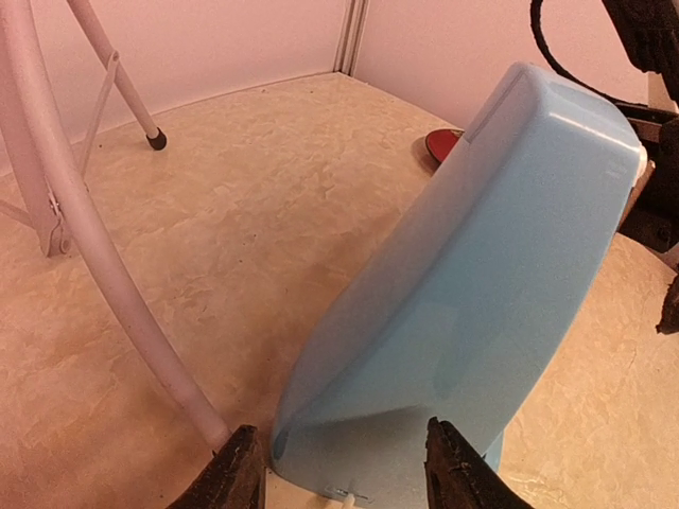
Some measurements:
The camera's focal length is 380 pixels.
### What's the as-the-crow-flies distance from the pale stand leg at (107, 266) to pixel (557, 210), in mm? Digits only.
136

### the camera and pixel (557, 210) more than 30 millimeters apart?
yes

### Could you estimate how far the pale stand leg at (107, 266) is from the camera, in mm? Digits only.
115

